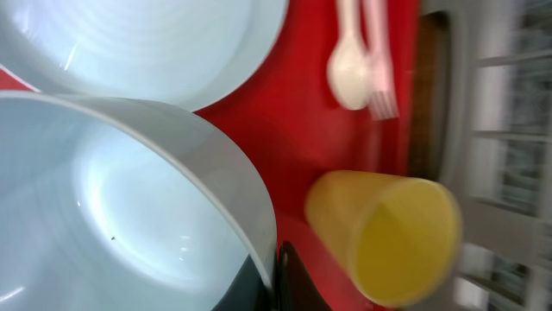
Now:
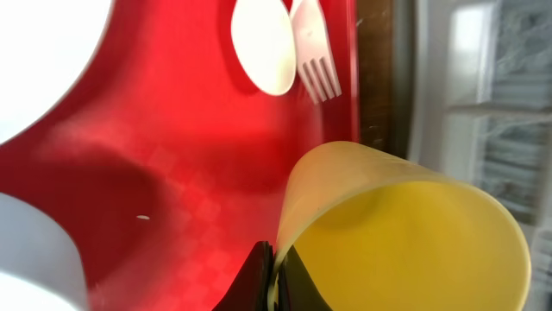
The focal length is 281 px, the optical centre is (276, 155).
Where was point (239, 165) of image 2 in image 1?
[318, 156]
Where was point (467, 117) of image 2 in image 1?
[489, 142]
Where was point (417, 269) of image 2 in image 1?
[447, 234]
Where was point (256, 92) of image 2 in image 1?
[337, 106]
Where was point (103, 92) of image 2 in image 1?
[248, 89]
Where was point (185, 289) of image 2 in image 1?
hidden
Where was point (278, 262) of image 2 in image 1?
on the gripper
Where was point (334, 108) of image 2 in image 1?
[389, 127]
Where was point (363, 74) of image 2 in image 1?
[411, 108]
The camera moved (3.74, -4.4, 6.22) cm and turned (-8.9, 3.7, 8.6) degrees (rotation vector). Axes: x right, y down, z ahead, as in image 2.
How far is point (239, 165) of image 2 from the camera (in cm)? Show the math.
Same point in image 1: (318, 156)
Lens distortion: small
Corrected for the turn = (318, 156) rotated by (8.9, -3.7, -8.6) degrees = (296, 107)
Shift in y = 107 - 165 = -58 px
Pixels from centre = 107 - 155 = -48 px
Depth = (focal length * move down - pixels from centre * move ahead) / shift = (281 * (-4.4) - (-48) * 6.22) / (-58) = (-1236.4 - (-298.56)) / (-58) = -937.84 / (-58) = 16.2 cm
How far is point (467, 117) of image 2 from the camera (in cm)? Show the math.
Same point in image 1: (489, 142)
Lens distortion: small
Corrected for the turn = (489, 142) rotated by (8.9, -3.7, -8.6) degrees = (460, 69)
Shift in y = 69 - 117 = -48 px
Pixels from centre = 69 - 155 = -86 px
Depth = (focal length * move down - pixels from centre * move ahead) / shift = (281 * (-4.4) - (-86) * 6.22) / (-48) = (-1236.4 - (-534.92)) / (-48) = -701.48 / (-48) = 14.6 cm
